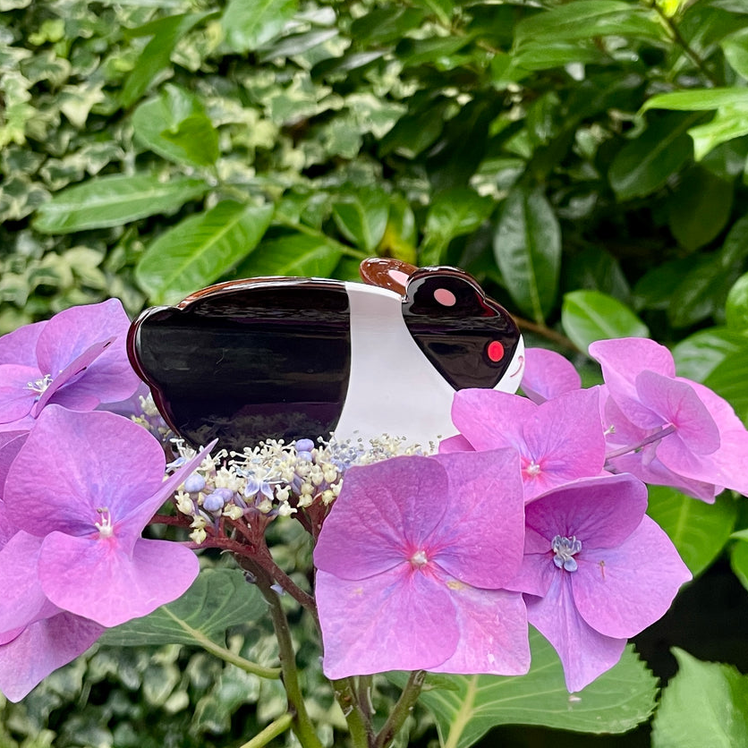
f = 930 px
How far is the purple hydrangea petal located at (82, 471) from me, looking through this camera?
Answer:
About 7.3 inches from the camera.
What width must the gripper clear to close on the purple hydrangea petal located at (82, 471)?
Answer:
I'd put it at 1.3 inches.
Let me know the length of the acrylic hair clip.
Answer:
Roughly 3.5 inches at its longest.
